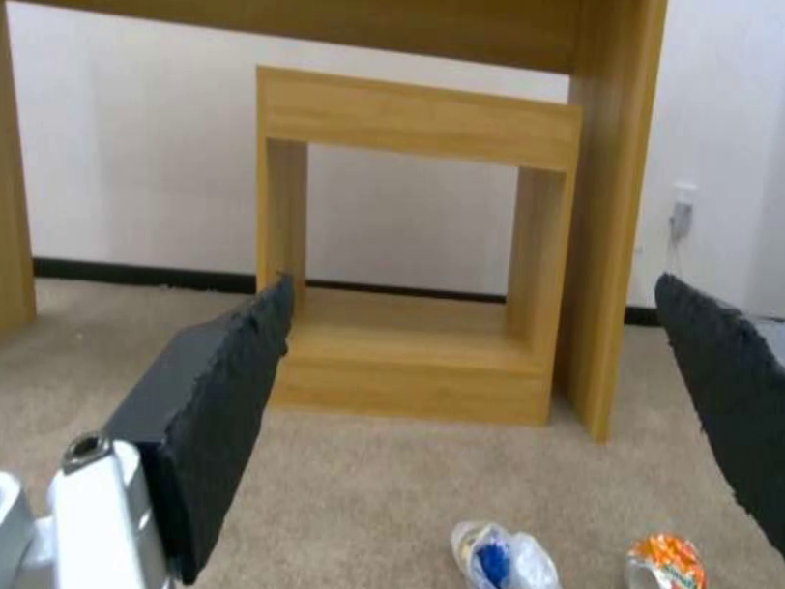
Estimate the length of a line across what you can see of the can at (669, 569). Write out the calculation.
True span ≈ 9.6 cm
Edge pixels: (625, 571), (704, 569)
Span in pixels = sqrt((704 - 625)^2 + (571 - 569)^2) = 79 px
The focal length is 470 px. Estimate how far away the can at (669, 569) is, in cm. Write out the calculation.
Depth = focal length * true span / span in pixels = 470 * 9.6 / 79 = 57.1 cm
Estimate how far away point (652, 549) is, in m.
0.590
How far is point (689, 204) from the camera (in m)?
1.470
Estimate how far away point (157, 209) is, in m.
1.388
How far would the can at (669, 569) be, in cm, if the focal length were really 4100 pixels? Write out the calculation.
Depth = focal length * true span / span in pixels = 4100 * 9.6 / 79 = 498.2 cm
